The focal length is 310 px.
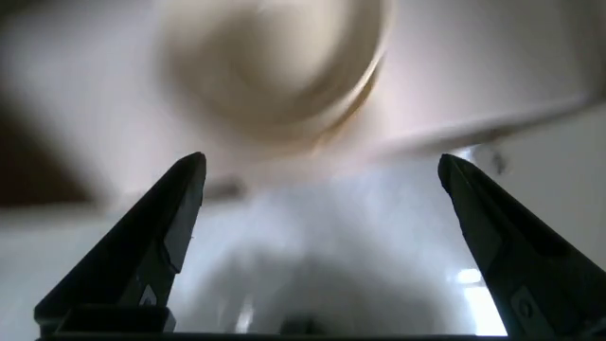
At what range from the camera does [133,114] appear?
0.999ft

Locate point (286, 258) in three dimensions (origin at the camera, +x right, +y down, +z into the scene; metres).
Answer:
(-0.031, 0.199, 0.695)

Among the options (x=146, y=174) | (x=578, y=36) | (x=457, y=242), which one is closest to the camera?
(x=578, y=36)

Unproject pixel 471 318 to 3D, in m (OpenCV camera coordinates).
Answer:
(0.325, 0.285, 0.583)

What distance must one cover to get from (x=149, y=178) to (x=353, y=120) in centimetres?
19.7

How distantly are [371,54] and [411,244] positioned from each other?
1.575ft

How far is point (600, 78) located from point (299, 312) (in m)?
0.648

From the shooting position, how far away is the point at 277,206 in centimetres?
70.3

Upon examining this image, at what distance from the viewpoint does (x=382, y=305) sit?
2.072 ft

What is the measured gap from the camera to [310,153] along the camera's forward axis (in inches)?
9.98

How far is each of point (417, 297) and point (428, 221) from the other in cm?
15.5

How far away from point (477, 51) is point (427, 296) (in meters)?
0.528

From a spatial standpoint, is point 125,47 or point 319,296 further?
point 319,296

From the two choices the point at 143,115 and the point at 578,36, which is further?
the point at 143,115

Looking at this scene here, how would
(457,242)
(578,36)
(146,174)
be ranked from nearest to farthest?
(578,36) < (146,174) < (457,242)

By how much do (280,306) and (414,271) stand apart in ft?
0.990

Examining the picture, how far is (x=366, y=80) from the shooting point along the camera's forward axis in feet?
0.793

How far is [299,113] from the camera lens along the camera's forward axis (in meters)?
0.258

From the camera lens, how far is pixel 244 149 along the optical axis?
0.271 metres

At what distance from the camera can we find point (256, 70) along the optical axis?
0.273 metres

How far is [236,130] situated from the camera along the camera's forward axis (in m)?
0.274

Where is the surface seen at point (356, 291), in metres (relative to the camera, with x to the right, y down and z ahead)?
(0.118, 0.256, 0.648)

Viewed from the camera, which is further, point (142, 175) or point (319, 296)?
point (319, 296)
